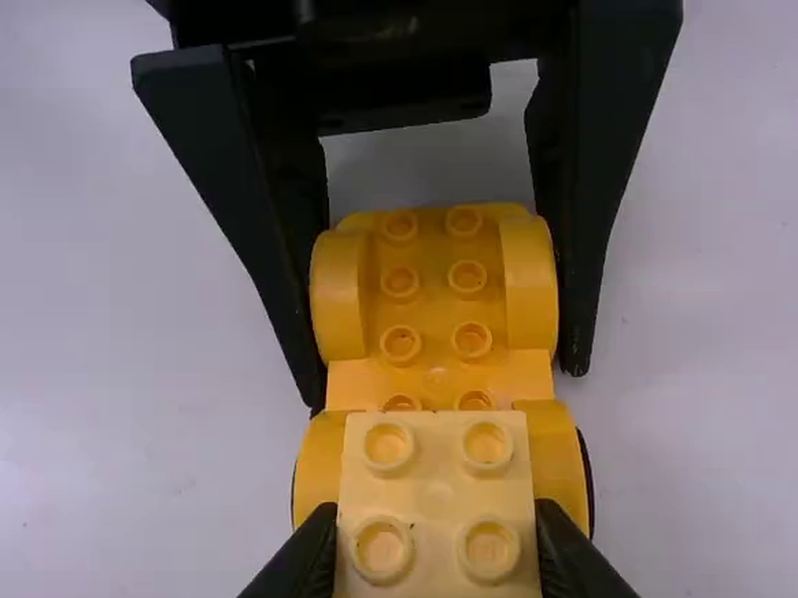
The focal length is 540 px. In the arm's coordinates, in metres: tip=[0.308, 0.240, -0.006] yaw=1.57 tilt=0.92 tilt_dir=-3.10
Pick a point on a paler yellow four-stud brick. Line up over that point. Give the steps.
Paler yellow four-stud brick: pixel (436, 528)
Spot straight below the gripper: (444, 532)
Offset right in the image ≈ 0.000 m
Offset up in the image ≈ 0.000 m
Image right, in the arm's axes = (cos(yaw), sin(yaw)) = (cos(1.57), sin(1.57)) = (0.001, 1.000)
Image up, in the arm's axes = (-sin(yaw), cos(yaw)) = (-1.000, 0.001)
Move = offset right * image right + offset up * image up = 0.000 * (0.001, 1.000) + 0.000 * (-1.000, 0.001) = (0.000, 0.000) m
Target = tip + move = (0.308, 0.240) + (0.000, 0.000) = (0.308, 0.240) m
Distance to move = sqrt(0.000^2 + 0.000^2) = 0.000 m
Already lined up (within 0.02 m)? 0.000 < 0.02, so yes
